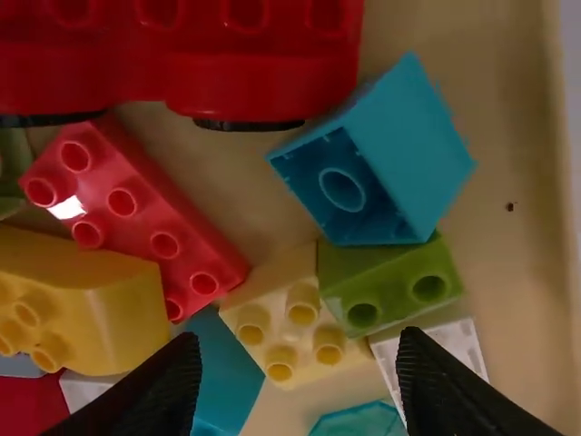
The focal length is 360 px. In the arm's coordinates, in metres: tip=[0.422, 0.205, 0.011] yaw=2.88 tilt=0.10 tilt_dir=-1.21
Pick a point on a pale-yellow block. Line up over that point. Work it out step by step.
Pale-yellow block: at (261, 333)
Spot straight below the gripper: (301, 331)
Gap right in the picture ~ -0.012 m
Gap up in the picture ~ -0.001 m
Picture right, in the arm's axes = (cos(yaw), sin(yaw)) = (cos(2.88), sin(2.88)) = (-0.966, 0.259)
Picture up, in the arm's axes = (-sin(yaw), cos(yaw)) = (-0.259, -0.966)
Move = gap right * picture right + gap up * picture up = -0.012 * (-0.966, 0.259) + (-0.001) * (-0.259, -0.966) = (0.012, -0.002) m
Target = tip + move = (0.422, 0.205) + (0.012, -0.002) = (0.434, 0.203) m
Length of the move = sqrt(0.012**2 + (-0.002)**2) = 0.012 m
Lined up before the move (within 0.02 m)? 0.012 < 0.02, so yes
